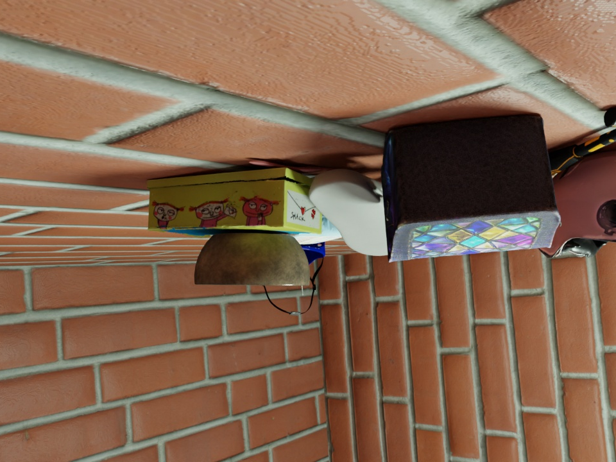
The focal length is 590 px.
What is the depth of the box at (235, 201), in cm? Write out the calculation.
Endpoints: (148, 216), (321, 214)
Real size: about 24.4 cm
Size in the image = sqrt((321 - 148)^2 + (216 - 214)^2) = 173 px
Distance = focal length * real size / size in the image = 590 * 24.4 / 173 = 83.2 cm
